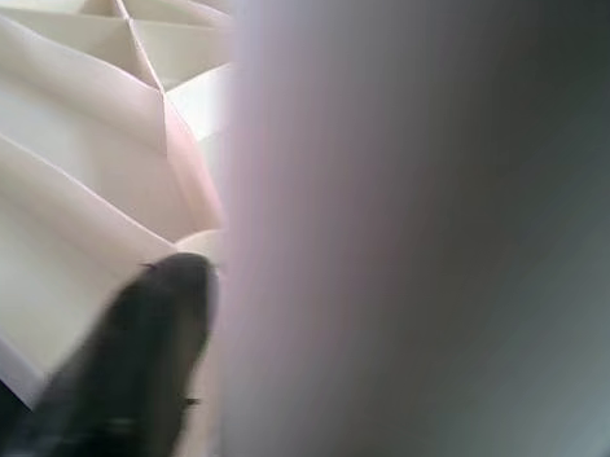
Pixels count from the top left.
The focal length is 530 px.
**Question:** Along the viewing direction, how far away is the point at (126, 320)? (Unit: mm) Reply in plain English.
**Answer:** Roughly 69 millimeters from the viewpoint.

**Question:** What's the camera depth reading for the point at (99, 326)? (Unit: mm) Reply in plain English.
**Answer:** The point at (99, 326) sits about 70 millimeters away.

**Question:** Looking at this photo, what's the depth of the point at (488, 311)? (Unit: mm) Reply in plain English.
**Answer:** It's roughly 65 millimeters from the lens.

**Question:** What distance separates the point at (534, 332) from the camera? (Unit: mm) Reply in plain English.
**Answer:** That's 67 millimeters.

**Question:** Please estimate how far the point at (531, 212) lies from the point at (99, 326). (Unit: mm) Reply in plain English.
**Answer:** They're about 56 millimeters apart.

**Question:** i need the depth for the point at (465, 190)
(Unit: mm) Reply in plain English.
**Answer:** Roughly 57 millimeters.

